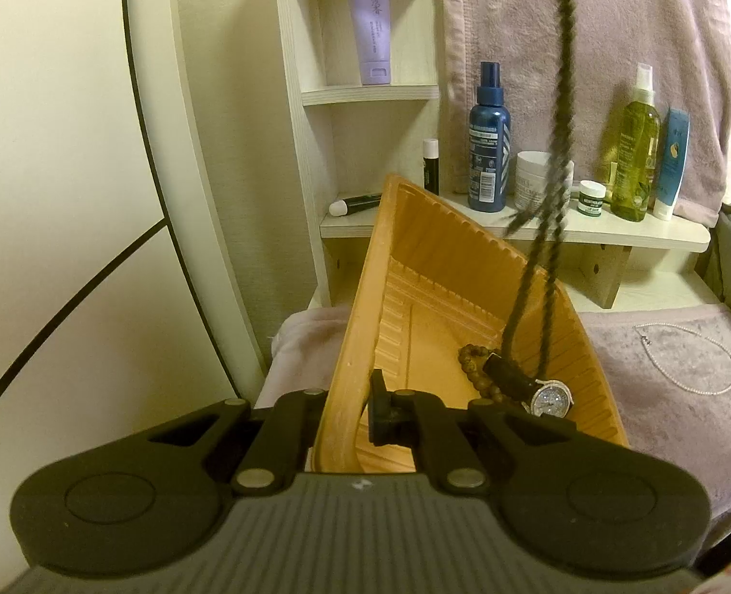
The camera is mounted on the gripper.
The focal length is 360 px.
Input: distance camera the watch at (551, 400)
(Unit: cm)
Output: 21.5
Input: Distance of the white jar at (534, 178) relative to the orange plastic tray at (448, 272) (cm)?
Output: 13.2
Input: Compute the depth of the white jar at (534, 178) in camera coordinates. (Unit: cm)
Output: 31.1
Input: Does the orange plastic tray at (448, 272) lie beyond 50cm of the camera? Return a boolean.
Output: False
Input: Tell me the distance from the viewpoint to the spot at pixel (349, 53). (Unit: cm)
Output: 31.5
